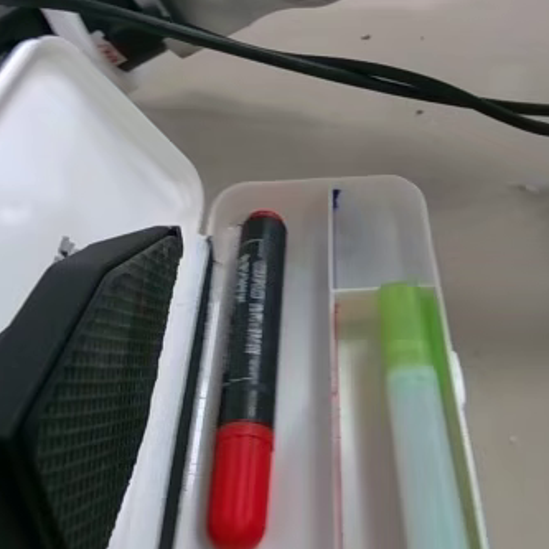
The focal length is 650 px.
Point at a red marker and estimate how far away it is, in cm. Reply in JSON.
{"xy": [246, 389], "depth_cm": 19.4}
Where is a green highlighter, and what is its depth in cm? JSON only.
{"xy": [416, 421], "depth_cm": 18.1}
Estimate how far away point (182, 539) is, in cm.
17.5
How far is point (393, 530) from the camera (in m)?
0.18
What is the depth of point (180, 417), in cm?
19.8
